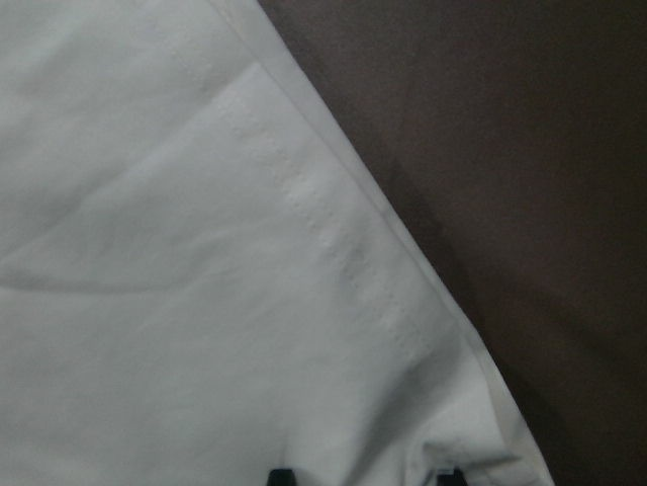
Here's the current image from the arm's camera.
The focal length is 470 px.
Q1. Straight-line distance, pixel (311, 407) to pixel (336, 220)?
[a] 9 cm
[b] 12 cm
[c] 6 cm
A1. c

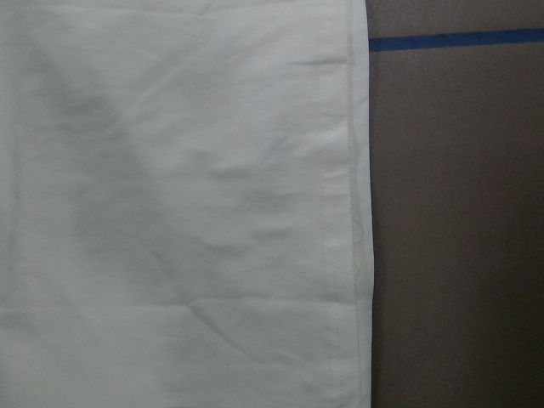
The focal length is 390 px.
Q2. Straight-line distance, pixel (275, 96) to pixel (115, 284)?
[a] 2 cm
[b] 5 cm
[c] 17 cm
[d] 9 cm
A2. c

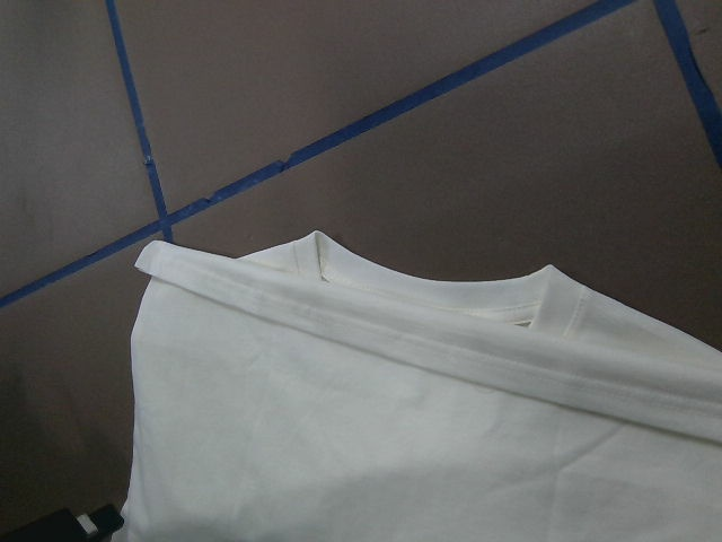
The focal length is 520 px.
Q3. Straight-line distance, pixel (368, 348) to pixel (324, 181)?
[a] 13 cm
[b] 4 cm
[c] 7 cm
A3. a

